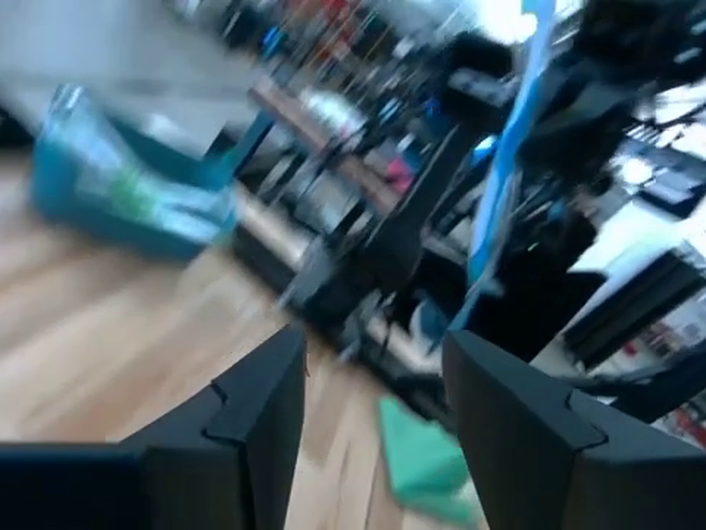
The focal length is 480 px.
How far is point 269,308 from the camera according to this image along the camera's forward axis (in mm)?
601

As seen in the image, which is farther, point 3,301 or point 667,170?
point 3,301

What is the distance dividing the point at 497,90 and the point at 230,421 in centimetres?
33.3

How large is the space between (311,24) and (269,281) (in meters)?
4.916

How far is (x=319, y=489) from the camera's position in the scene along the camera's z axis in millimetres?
434

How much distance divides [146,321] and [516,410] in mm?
426

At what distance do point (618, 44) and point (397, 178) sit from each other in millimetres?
1548

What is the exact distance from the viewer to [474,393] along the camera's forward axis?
85 millimetres

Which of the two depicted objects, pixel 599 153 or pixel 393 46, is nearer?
pixel 599 153

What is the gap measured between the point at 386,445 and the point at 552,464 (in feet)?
1.693

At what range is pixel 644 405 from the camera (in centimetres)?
58.5

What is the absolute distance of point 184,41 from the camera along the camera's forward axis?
15.952 ft

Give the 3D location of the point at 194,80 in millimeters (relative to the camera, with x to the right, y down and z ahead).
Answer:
(-1397, -1628, 4135)

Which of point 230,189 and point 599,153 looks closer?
point 599,153

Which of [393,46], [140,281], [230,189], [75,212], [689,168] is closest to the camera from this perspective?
[689,168]

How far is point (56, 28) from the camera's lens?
301.8 centimetres

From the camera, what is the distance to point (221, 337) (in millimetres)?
492

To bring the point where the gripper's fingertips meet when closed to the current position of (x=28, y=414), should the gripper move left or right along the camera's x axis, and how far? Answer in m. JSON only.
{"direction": "left", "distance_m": 0.219}

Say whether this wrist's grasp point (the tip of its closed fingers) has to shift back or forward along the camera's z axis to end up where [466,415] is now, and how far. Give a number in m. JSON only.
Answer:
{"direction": "back", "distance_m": 0.021}

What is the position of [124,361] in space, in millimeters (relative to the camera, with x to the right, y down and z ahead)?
(-190, 80, 385)

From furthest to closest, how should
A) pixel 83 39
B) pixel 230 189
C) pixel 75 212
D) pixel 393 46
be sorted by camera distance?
1. pixel 393 46
2. pixel 83 39
3. pixel 230 189
4. pixel 75 212

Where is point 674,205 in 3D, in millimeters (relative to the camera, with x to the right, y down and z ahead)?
(196, -36, 299)

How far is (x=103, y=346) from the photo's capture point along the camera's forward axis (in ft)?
1.248

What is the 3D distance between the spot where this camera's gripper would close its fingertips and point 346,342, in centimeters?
52.9

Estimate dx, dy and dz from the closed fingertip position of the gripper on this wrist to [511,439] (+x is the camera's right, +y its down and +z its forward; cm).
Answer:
(1.9, 0.6, -3.7)

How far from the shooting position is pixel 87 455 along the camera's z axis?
0.110 feet

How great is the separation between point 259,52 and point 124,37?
1.752m
